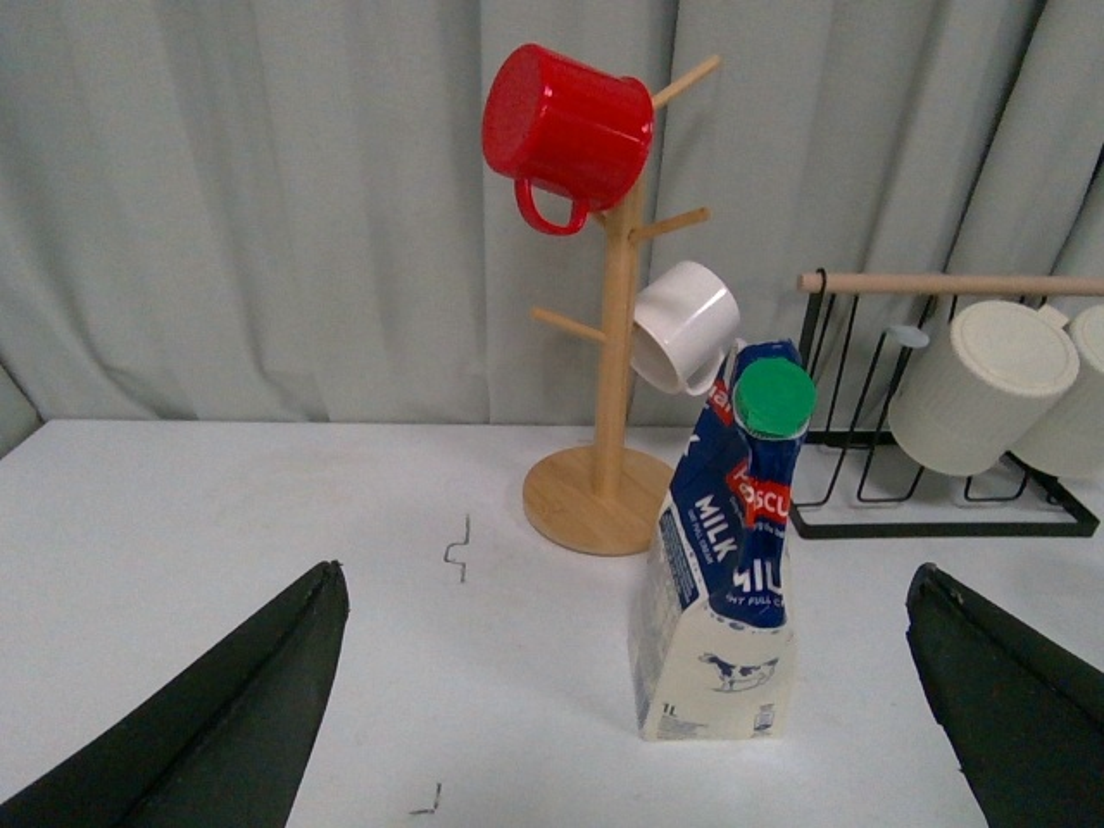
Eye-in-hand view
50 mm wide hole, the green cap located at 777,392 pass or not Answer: yes
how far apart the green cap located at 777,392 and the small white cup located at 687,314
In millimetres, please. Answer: 202 mm
